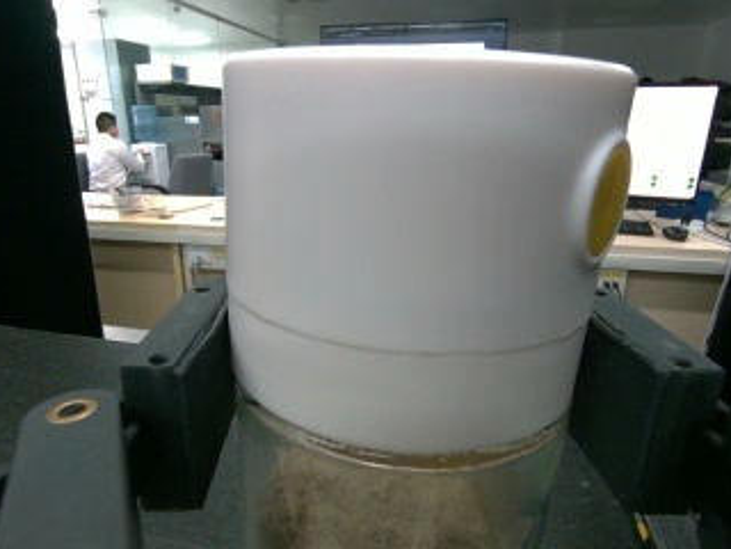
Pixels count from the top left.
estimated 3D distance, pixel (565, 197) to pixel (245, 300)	46 mm
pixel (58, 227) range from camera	1133 mm
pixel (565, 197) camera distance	62 mm
